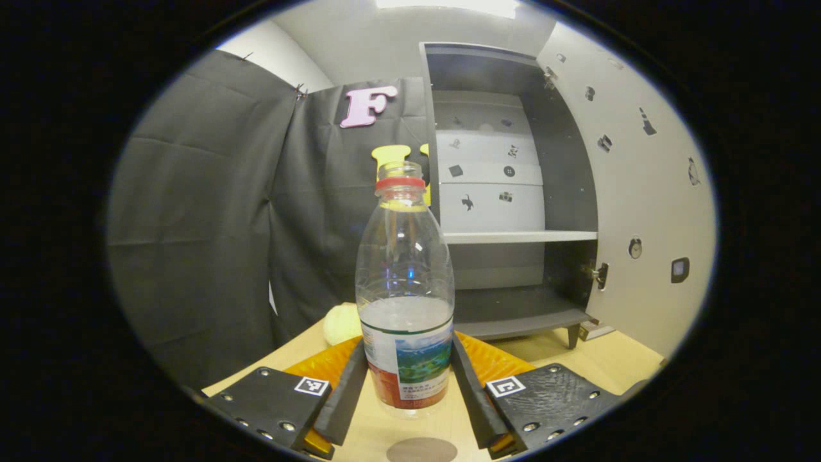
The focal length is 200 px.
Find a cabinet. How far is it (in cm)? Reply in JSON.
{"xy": [513, 192], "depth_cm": 59.7}
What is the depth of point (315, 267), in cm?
86.4
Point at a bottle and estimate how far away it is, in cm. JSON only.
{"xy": [405, 282], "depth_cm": 9.8}
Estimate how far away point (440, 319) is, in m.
0.10
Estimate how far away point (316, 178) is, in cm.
83.5
